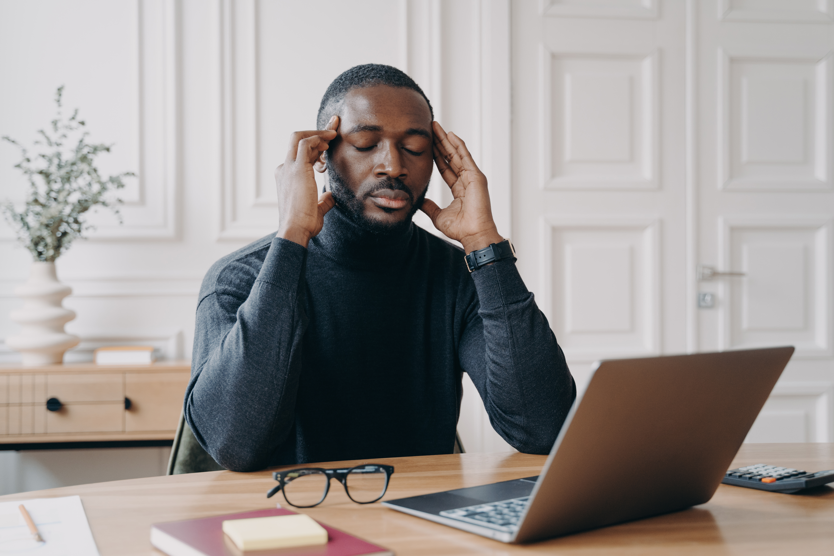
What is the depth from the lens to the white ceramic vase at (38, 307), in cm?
210.9
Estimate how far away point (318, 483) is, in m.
0.773
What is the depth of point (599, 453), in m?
0.625
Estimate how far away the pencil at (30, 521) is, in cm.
64.2
